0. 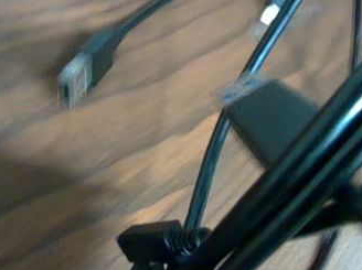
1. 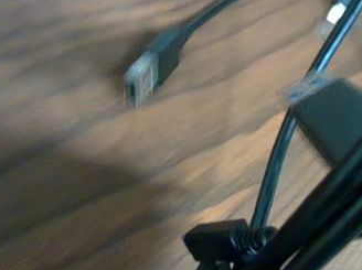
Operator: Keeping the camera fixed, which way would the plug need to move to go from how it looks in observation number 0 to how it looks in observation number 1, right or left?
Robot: Right.
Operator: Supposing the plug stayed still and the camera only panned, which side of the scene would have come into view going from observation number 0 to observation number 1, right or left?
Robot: Left.
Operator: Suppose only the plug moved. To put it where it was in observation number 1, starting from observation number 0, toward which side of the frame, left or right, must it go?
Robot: Right.
